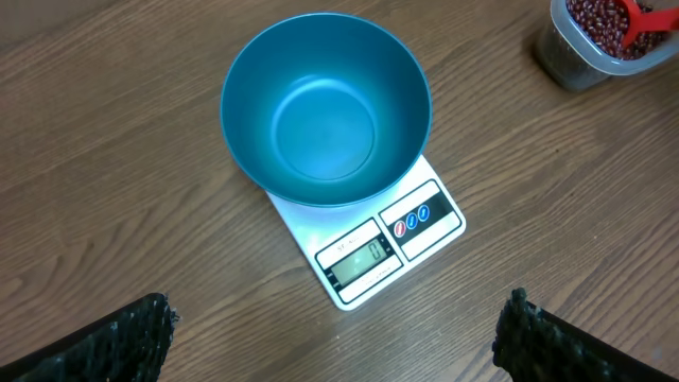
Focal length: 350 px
The gripper's remaining advance to be level with the scale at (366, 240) is 20.5 cm.
In the pointing direction, the distance still to close between the jaws and the blue bowl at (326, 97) is 27.9 cm.
The lateral offset of the scale from the gripper fingertips is 2.4 cm to the right.
With the gripper as reference, the blue bowl sits to the left.
